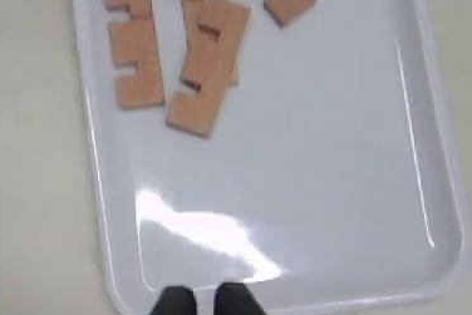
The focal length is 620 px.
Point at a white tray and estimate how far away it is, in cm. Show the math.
Pixel: (318, 198)
Edges: (90, 124), (440, 82)
Span in the image = √((440 − 90)² + (124 − 82)²) = 353 px
True span ≈ 19.5 cm
Depth = focal length × true span ÷ span in the image = 620 × 19.5 ÷ 353 = 34.2 cm
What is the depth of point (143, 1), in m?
0.348
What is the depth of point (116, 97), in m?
0.343
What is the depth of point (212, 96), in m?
0.338
